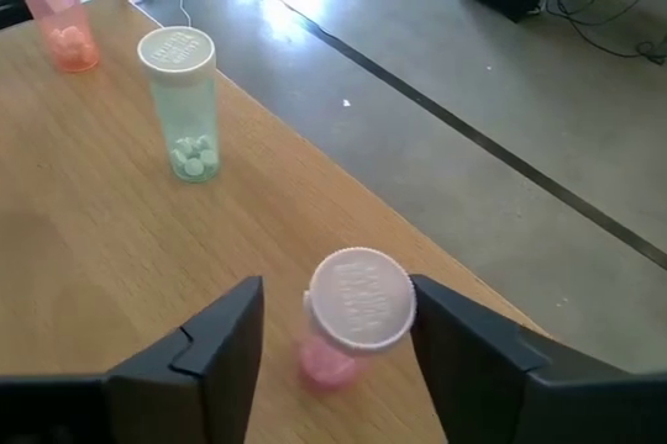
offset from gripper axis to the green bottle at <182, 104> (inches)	left: 2.2 and up: 1.8
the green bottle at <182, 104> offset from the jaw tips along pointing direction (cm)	5.7
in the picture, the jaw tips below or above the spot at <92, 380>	above
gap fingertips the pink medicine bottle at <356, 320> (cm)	1.7
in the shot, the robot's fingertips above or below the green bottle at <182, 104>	below
